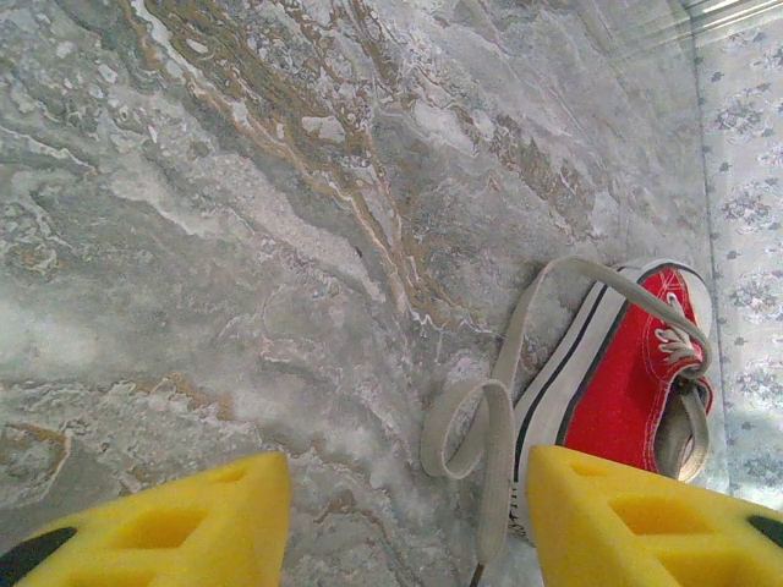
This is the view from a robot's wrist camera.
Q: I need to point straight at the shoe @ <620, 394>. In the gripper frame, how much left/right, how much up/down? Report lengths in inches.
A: right by 3.9, down by 2.5
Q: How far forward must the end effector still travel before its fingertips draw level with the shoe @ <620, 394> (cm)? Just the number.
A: 11.1
